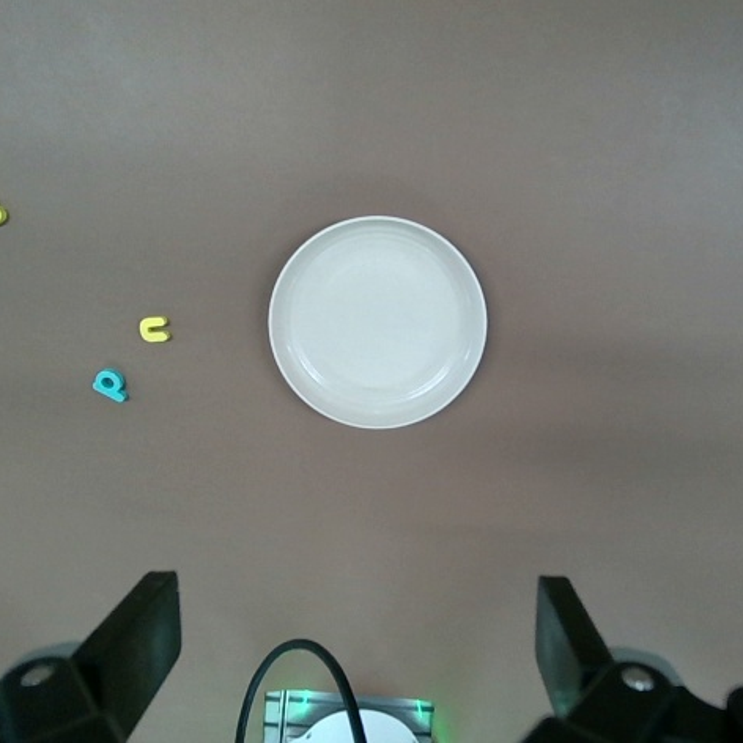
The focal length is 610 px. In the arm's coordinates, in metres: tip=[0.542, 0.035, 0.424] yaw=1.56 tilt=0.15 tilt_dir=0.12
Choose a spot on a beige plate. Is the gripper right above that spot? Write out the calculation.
Beige plate: pixel (380, 321)
Where the gripper would land: (378, 314)
Error right in the picture ≈ 0.002 m
Error up in the picture ≈ -0.007 m
Picture right, in the arm's axes = (cos(yaw), sin(yaw)) = (cos(1.56), sin(1.56)) = (0.011, 1.000)
Picture up, in the arm's axes = (-sin(yaw), cos(yaw)) = (-1.000, 0.011)
Move = error right × picture right + error up × picture up = 0.002 × (0.011, 1.000) + (-0.007) × (-1.000, 0.011) = (0.007, 0.002) m
New position = tip + move = (0.542, 0.035) + (0.007, 0.002) = (0.549, 0.037) m
Distance to move = √(0.007² + 0.002²) = 0.007 m
Lined up (within 0.02 m)? 0.007 < 0.02, so yes
